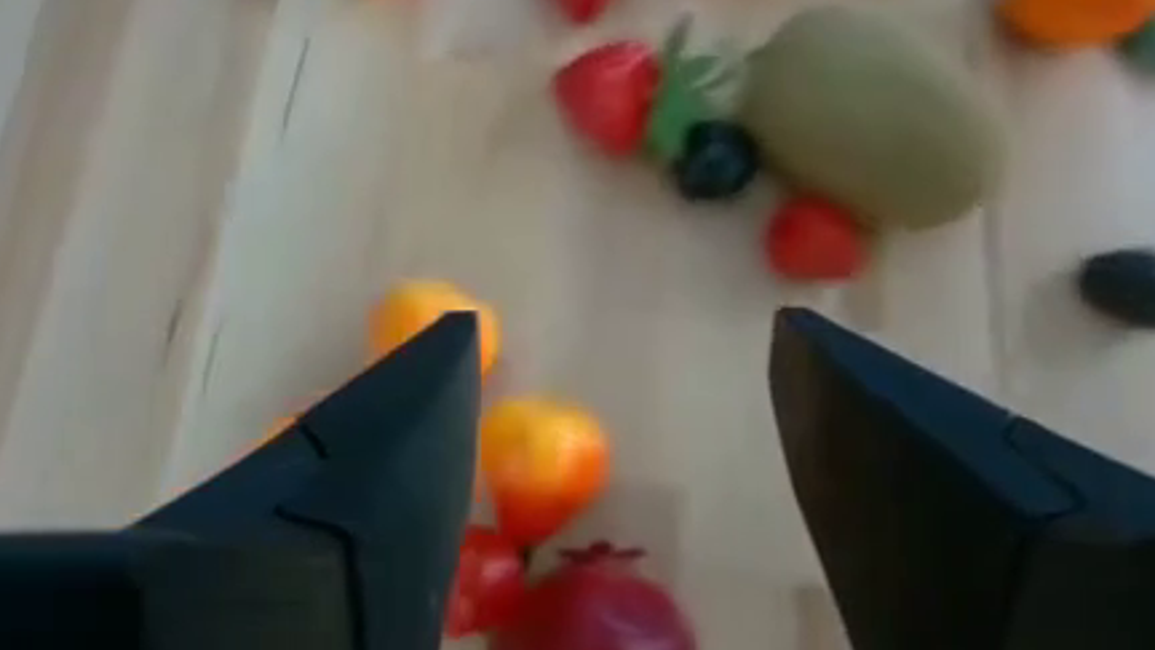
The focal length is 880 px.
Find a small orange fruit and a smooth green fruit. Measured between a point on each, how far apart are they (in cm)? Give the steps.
Small orange fruit: pixel (415, 303), depth ≈ 21.6 cm
Smooth green fruit: pixel (872, 124), depth ≈ 22.4 cm
Offset across the image ≈ 12.5 cm
Depth offset = 22.4 - 21.6 = 0.8 cm
Total distance = √(offset across the image² + depth offset²) = √(12.5² + 0.8²) = 12.5 cm
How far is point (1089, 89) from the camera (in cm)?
27.3
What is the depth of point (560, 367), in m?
0.236
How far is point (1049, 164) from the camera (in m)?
0.263
